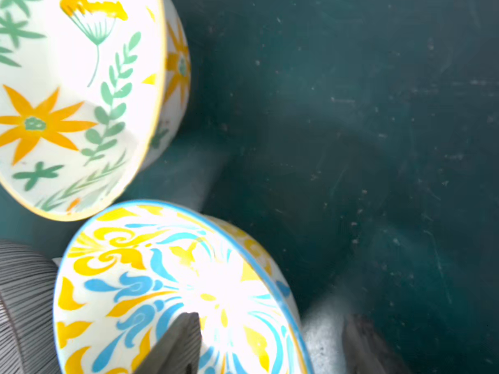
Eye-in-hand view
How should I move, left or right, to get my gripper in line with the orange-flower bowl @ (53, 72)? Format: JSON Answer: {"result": "left"}
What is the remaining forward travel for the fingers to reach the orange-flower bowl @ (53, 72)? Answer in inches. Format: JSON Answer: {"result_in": 3.7}
